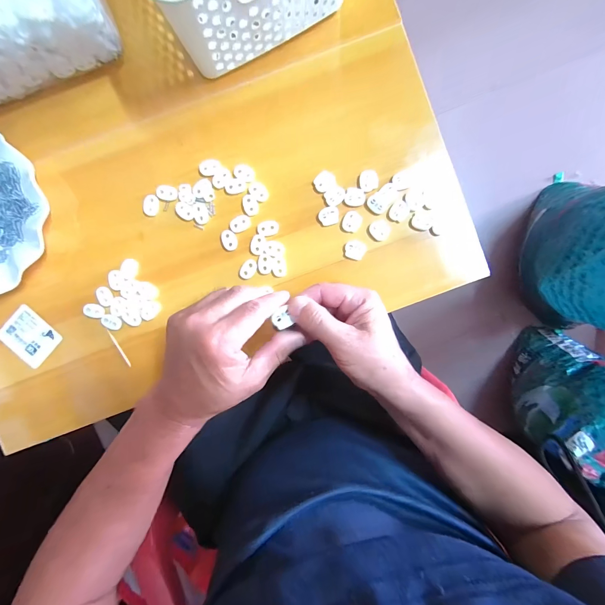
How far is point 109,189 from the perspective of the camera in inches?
13.28

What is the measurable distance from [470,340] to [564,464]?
1.074 feet

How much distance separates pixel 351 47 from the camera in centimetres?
32.8

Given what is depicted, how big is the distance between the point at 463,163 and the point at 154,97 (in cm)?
110.6

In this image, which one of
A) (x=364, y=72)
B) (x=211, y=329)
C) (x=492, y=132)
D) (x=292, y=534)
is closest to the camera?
(x=211, y=329)

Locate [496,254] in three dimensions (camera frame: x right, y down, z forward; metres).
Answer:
(0.538, -0.134, 0.826)

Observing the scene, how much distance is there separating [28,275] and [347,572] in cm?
43.4

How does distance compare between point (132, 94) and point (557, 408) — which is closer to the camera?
point (132, 94)

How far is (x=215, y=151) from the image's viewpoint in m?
0.337

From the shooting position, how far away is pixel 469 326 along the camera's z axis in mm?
823

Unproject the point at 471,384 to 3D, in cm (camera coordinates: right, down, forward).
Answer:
(47.2, 22.8, 83.4)

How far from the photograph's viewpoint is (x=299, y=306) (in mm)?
260

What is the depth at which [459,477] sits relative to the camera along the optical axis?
11.52 inches

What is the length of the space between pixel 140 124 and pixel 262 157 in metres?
0.141

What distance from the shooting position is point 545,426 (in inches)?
25.63

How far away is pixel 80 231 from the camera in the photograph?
0.353m

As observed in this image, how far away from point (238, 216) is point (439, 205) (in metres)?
0.227

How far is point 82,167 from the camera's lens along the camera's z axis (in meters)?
0.335

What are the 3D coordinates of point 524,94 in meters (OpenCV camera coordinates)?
(0.691, -0.647, 0.927)

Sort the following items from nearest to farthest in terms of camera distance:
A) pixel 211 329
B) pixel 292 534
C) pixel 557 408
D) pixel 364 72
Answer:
pixel 211 329 → pixel 292 534 → pixel 364 72 → pixel 557 408

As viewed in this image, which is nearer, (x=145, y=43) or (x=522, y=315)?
(x=145, y=43)

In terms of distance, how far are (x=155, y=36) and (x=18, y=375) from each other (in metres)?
0.415

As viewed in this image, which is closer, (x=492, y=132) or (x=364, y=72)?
(x=364, y=72)
